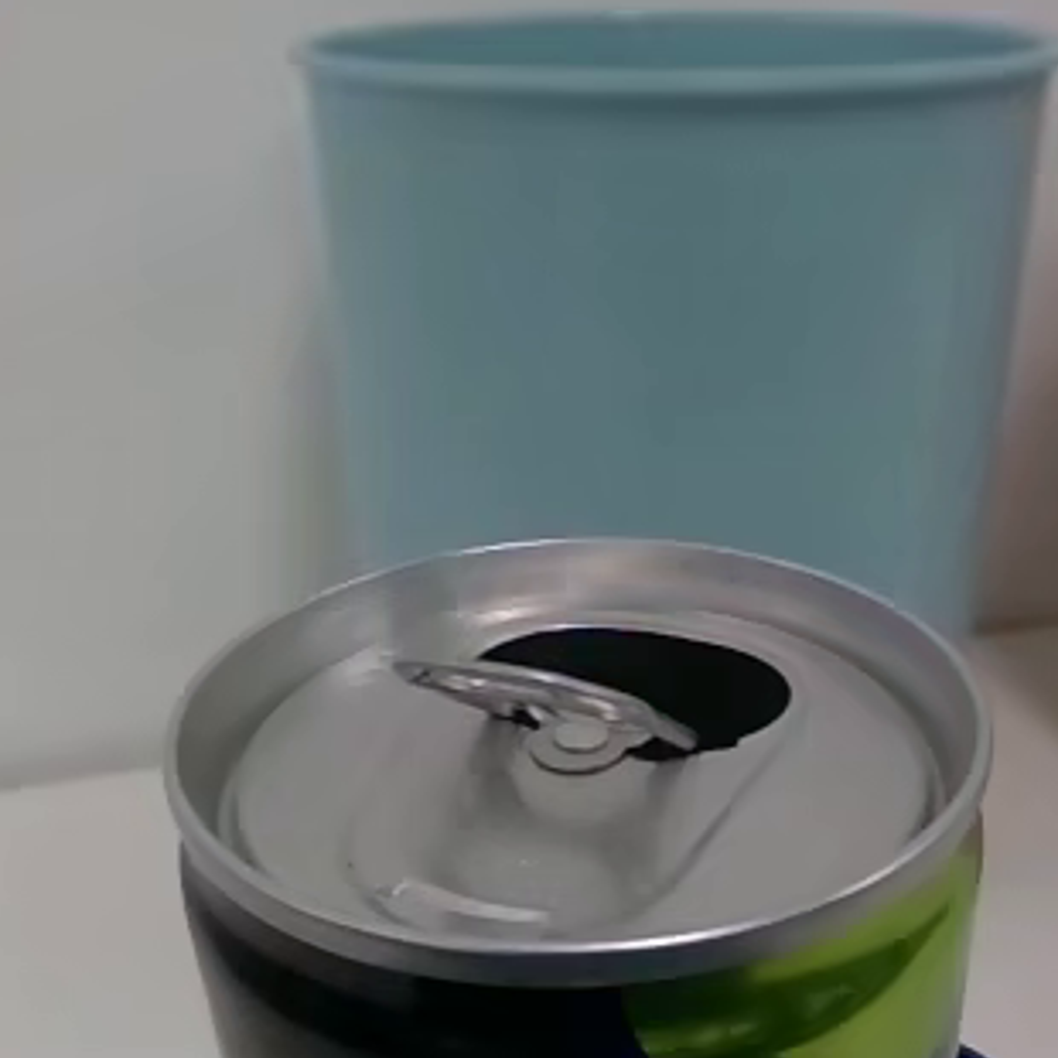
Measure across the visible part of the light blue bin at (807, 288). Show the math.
True size ≈ 14.5 cm
Edges: (330, 256), (1009, 331)
Size in the image = √((1009 - 330)² + (331 - 256)²) = 683 px
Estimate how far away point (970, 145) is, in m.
0.247
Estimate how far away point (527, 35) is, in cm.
36.7
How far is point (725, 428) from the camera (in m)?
0.257
